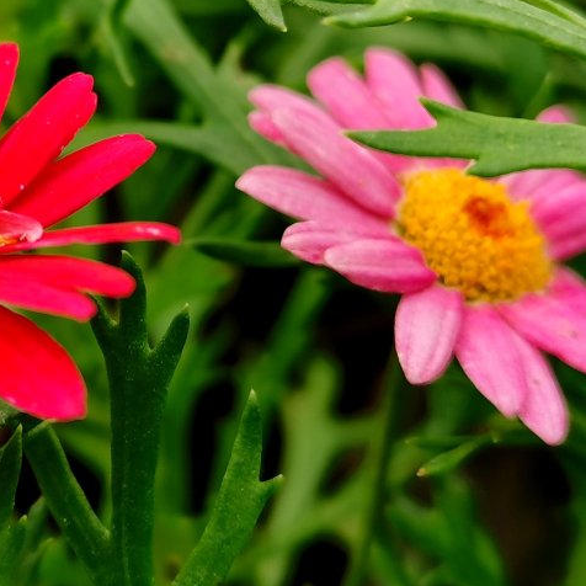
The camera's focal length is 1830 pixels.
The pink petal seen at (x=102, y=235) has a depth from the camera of fifteen centimetres.
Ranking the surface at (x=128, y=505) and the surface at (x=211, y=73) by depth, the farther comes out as the surface at (x=211, y=73).
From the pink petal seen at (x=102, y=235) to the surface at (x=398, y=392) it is five centimetres.
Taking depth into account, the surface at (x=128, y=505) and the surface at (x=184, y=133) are five centimetres apart.
